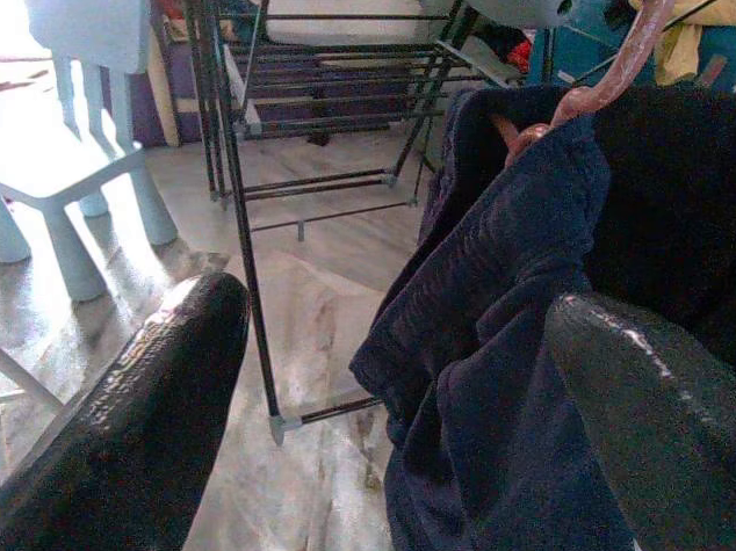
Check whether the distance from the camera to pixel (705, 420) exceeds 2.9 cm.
Yes
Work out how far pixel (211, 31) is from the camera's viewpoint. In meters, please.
0.651 m
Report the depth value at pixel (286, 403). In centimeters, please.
93.3 cm
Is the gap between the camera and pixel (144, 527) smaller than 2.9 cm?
No
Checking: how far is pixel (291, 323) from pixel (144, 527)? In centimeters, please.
102.1 cm
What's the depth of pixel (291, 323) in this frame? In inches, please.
42.3 in
